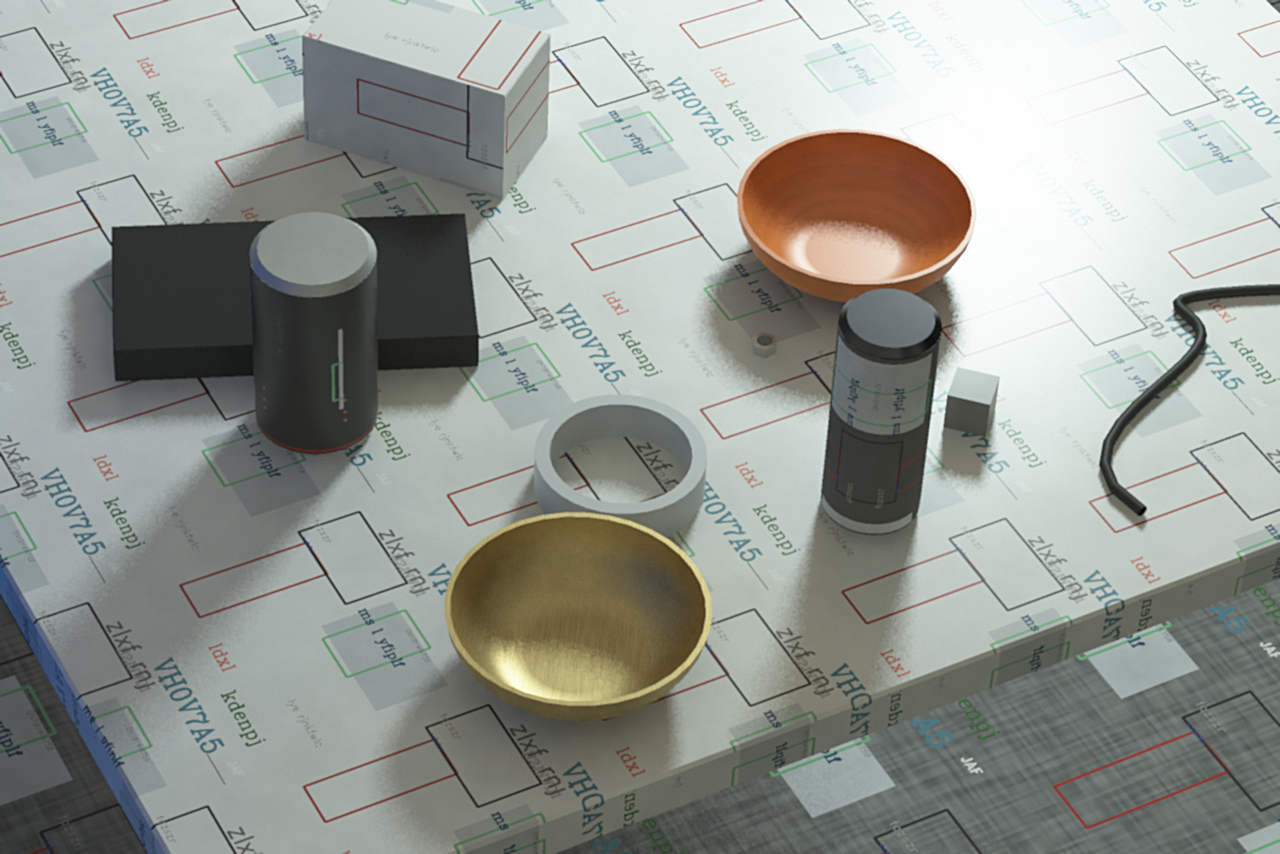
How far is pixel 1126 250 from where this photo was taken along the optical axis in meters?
2.238

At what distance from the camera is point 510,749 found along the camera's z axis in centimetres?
194.0

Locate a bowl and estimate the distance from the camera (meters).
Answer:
(577, 615), 2.003 meters

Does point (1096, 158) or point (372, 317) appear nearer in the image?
point (372, 317)

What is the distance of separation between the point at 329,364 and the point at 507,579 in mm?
150

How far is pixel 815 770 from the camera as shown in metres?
3.076

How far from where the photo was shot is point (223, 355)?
6.945ft

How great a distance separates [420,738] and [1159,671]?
1338mm

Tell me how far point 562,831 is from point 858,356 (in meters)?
0.284

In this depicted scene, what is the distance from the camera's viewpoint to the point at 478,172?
88.20 inches

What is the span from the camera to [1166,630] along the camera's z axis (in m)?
3.203

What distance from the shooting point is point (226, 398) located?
2.117m

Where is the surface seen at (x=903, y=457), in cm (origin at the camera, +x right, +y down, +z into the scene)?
(13.7, 1.6, 202.0)

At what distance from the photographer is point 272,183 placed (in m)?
2.250

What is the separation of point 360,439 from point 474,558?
0.447ft

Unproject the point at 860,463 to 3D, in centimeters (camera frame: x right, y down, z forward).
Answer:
(11.5, 1.9, 202.2)

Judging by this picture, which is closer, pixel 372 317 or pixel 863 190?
pixel 372 317
